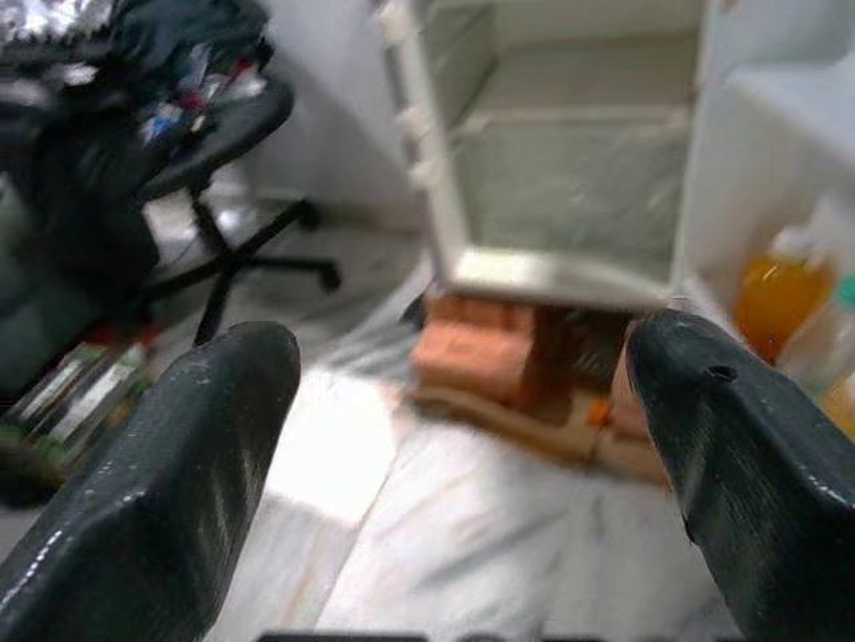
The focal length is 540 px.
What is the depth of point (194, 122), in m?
0.99
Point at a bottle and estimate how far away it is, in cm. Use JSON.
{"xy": [788, 281], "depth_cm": 46.4}
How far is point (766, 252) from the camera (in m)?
0.52
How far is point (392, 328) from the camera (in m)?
1.20
